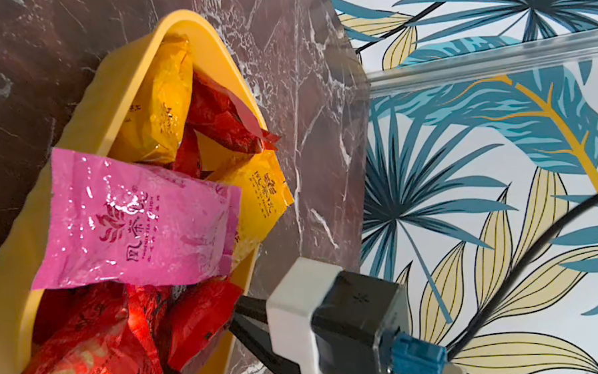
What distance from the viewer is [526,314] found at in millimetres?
804

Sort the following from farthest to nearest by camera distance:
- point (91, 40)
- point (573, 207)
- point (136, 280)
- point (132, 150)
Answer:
point (573, 207) > point (91, 40) > point (132, 150) > point (136, 280)

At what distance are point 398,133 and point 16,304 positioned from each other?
2.891 feet

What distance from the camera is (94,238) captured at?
17.1 cm

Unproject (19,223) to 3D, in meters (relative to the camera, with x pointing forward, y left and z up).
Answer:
(0.203, 0.141, -0.017)

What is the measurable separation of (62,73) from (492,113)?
0.82 m

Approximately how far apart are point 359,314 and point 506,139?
2.670ft

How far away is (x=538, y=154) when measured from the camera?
871 millimetres

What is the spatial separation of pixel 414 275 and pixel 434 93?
1.126 ft

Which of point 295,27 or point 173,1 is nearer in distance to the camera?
point 173,1

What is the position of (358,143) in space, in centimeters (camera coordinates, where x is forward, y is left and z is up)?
(86.1, -9.8, 7.3)

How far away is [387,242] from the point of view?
3.010 feet

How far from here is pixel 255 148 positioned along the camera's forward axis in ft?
1.03

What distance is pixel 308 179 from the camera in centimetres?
62.9

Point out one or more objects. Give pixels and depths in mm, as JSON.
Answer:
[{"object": "shallow yellow-orange plastic storage box", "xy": [10, 294], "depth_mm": 171}, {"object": "tea bags", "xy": [210, 127], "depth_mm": 301}]

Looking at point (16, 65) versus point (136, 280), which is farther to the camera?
point (16, 65)

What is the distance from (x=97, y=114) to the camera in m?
0.22

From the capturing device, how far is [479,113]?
0.93 m
